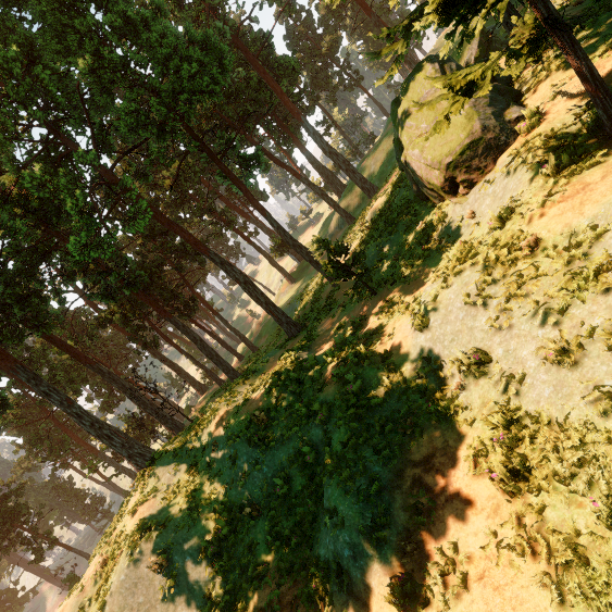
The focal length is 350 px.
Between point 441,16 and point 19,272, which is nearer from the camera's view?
point 441,16

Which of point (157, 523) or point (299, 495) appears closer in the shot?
point (299, 495)

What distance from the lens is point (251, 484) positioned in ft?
40.9

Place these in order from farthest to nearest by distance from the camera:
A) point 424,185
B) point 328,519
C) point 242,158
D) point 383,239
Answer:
point 242,158, point 383,239, point 424,185, point 328,519

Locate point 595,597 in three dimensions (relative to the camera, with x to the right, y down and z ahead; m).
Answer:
(3.49, 3.53, 4.34)

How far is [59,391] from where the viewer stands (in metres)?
16.4

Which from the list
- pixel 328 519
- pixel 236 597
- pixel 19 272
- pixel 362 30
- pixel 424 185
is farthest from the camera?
pixel 362 30

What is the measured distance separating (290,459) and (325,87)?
228 feet

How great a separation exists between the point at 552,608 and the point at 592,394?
2944 millimetres

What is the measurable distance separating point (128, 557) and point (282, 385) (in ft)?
28.2

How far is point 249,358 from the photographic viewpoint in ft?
124

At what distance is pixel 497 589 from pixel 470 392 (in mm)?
3431

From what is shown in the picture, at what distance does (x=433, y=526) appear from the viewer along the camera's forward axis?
6.79 metres

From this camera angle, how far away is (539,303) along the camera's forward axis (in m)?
6.71

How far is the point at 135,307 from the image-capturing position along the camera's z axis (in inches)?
1403

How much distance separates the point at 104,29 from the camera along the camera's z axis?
15.9 metres

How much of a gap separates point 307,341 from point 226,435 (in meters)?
5.68

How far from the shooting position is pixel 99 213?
16.2 m

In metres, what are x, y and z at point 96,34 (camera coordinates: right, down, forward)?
(-9.90, -12.78, 16.05)

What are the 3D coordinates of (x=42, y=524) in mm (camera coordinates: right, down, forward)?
(-50992, 42319, 65051)

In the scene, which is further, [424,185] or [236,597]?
[424,185]

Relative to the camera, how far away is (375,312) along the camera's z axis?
13.7 metres

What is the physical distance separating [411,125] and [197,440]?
16280 millimetres
